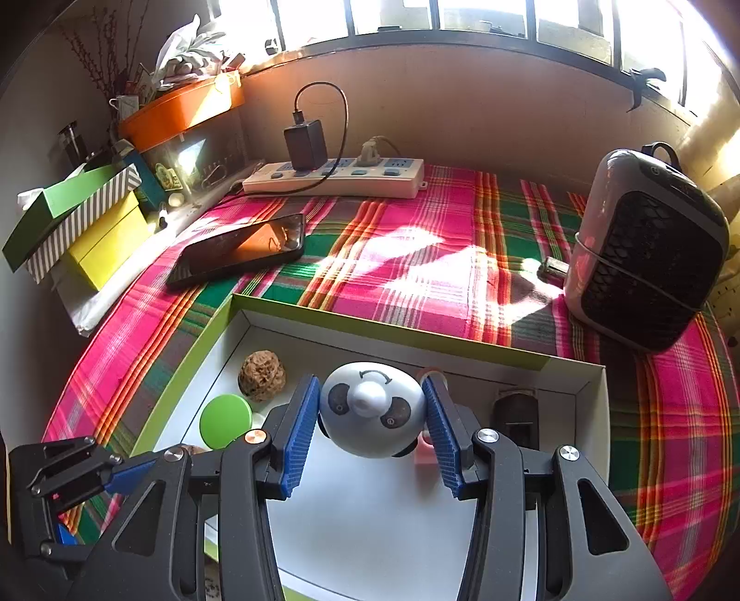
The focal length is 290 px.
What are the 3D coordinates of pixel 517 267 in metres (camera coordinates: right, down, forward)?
(0.129, -0.036, 0.220)

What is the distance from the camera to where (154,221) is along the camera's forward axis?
1.336ft

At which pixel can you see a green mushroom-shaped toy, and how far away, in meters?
[225, 422], 0.126 meters

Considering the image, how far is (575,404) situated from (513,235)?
179mm

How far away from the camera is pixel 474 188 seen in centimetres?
32.3

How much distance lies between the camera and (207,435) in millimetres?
122

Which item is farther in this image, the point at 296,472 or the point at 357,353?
the point at 357,353

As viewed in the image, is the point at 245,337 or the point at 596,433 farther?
the point at 245,337

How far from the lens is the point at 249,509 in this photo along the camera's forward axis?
5.0 centimetres

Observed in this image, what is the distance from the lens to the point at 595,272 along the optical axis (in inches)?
5.44

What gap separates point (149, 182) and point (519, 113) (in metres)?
0.67

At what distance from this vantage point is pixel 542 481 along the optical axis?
0.06 m

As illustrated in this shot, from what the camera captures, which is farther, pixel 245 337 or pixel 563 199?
pixel 563 199

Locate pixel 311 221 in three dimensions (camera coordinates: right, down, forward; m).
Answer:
(-0.062, -0.098, 0.302)

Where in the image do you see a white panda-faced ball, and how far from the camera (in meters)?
[373,409], 0.101 meters

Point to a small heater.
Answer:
(648,250)

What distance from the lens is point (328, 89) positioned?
37.3 cm

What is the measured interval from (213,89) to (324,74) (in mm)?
193

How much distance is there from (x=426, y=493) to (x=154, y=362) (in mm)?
236

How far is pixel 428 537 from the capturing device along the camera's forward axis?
10.5 centimetres

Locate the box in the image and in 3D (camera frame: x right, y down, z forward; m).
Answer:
[370,509], at (0.001, 0.101, 0.119)

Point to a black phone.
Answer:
[241,250]
